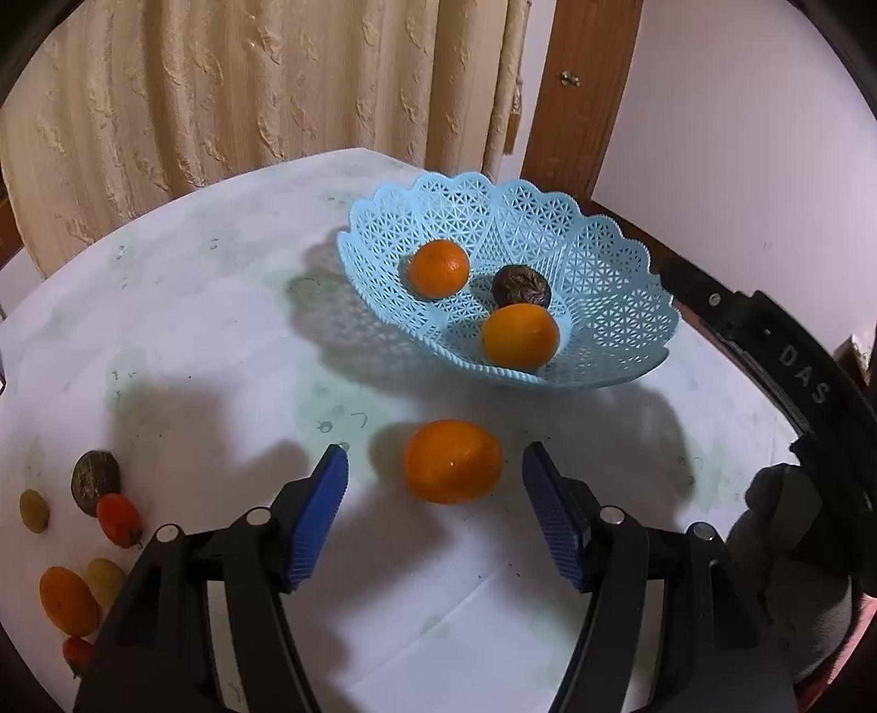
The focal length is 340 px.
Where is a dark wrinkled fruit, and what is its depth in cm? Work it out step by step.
Pixel: (520, 285)
Endpoints: (491, 286), (550, 287)
Size in pixels = sqrt((550 - 491)^2 + (287 - 286)^2) = 59 px
Actual size ≈ 3.9 cm
Distance from the camera = focal length * actual size / size in pixels = 340 * 3.9 / 59 = 22.5 cm
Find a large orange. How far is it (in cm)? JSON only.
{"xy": [453, 460], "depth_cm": 12.1}
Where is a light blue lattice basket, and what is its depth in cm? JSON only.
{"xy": [620, 307], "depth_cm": 21.2}
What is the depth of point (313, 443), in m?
0.16
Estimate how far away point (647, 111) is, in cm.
135.3
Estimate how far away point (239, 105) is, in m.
0.40
